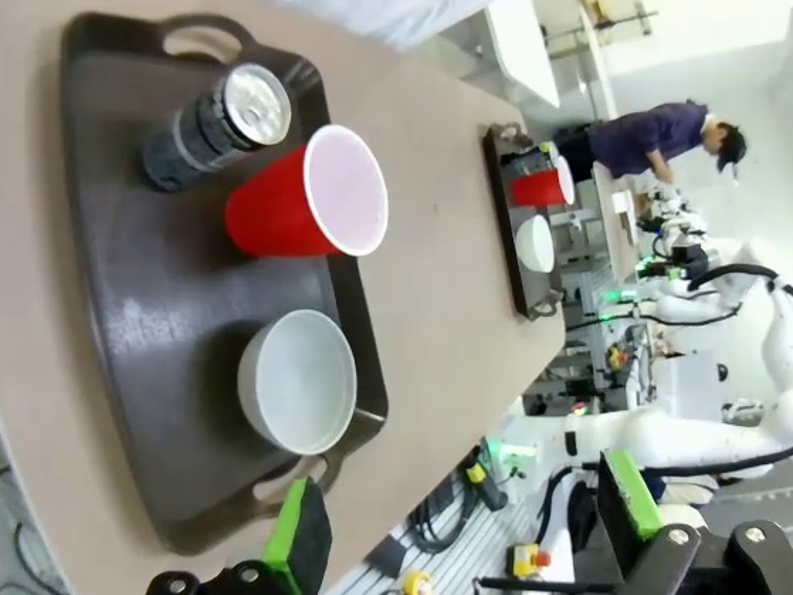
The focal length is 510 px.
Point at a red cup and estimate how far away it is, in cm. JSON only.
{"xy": [312, 203], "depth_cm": 33.9}
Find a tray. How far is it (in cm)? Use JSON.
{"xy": [176, 298], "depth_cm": 34.4}
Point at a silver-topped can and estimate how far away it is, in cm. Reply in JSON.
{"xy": [243, 115], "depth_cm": 27.7}
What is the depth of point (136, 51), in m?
0.32
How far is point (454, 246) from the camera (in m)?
0.78
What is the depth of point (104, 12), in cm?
29.7
